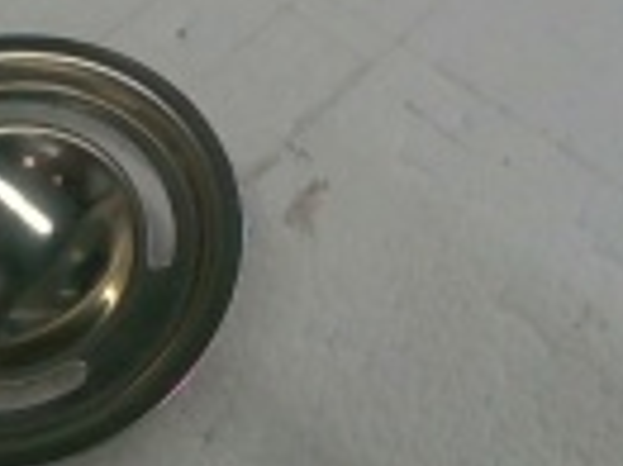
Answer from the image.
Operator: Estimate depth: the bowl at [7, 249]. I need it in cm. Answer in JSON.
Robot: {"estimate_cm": 15.3}
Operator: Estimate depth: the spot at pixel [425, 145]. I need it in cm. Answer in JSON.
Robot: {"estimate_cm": 17.5}
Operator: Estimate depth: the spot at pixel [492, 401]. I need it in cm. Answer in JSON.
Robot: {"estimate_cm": 15.3}
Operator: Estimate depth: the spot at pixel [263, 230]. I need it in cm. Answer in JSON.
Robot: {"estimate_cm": 16.3}
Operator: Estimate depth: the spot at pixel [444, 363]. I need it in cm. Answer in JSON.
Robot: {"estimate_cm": 15.5}
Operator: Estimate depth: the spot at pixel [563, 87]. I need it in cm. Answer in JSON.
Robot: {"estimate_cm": 18.3}
